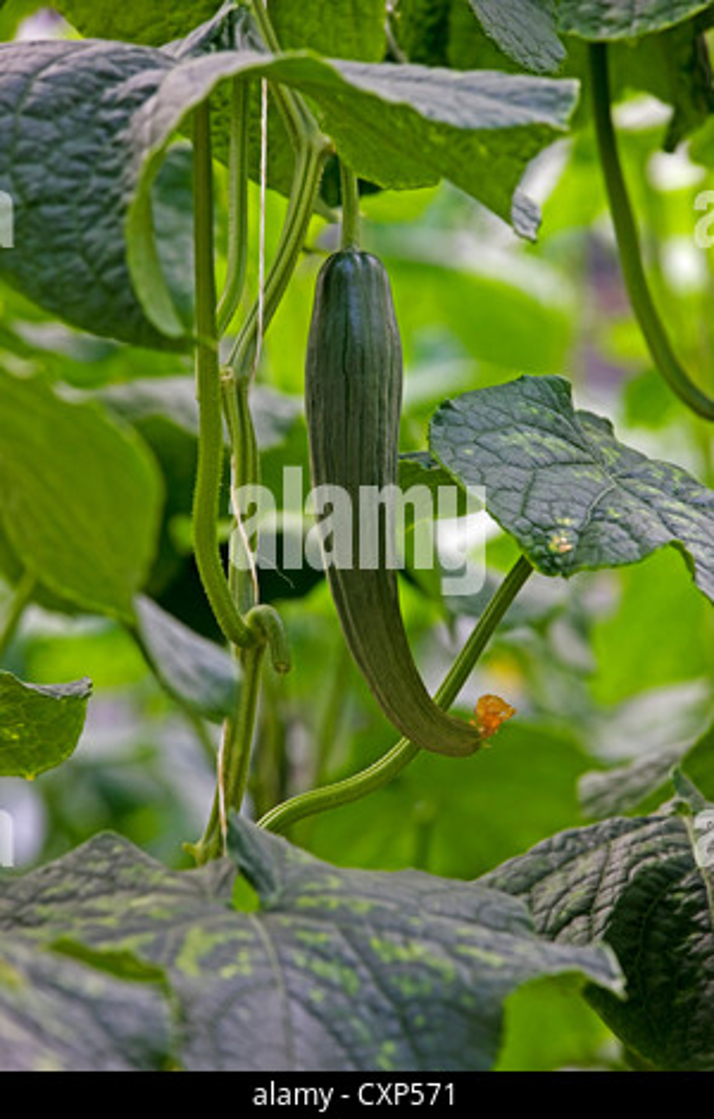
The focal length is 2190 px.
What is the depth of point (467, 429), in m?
1.11
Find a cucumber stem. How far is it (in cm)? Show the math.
Position in the image: (208, 403)
Edges: (198, 108), (232, 641)
Size in pixels = √((232 - 198)² + (641 - 108)²) = 534 px
Real size ≈ 25.2 cm
Distance = focal length × real size / size in pixels = 2190 × 25.2 / 534 = 103.3 cm
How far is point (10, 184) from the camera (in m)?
0.93
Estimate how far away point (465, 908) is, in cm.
101.0
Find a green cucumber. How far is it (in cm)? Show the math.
Position in the image: (358, 463)
Edges: (339, 253), (415, 744)
Size in pixels = √((415 - 339)² + (744 - 253)²) = 497 px
Real size ≈ 23.8 cm
Distance = focal length × real size / size in pixels = 2190 × 23.8 / 497 = 104.9 cm
